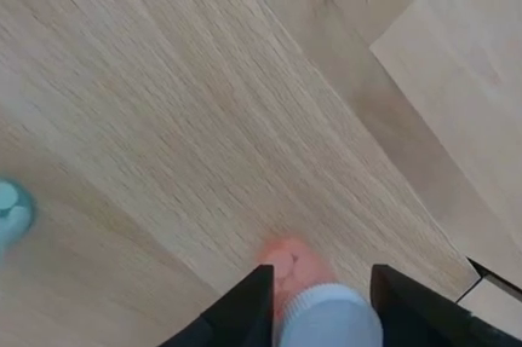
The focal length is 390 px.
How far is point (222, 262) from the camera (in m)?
0.151
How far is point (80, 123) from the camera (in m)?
0.128
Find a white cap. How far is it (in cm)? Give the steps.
Pixel: (330, 339)
Edge pixels: (277, 339), (382, 339)
Span in the image = 382 - 277 = 105 px
True span ~ 2.6 cm
Distance = focal length * true span / span in the image = 390 * 2.6 / 105 = 9.7 cm
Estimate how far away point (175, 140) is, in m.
0.136
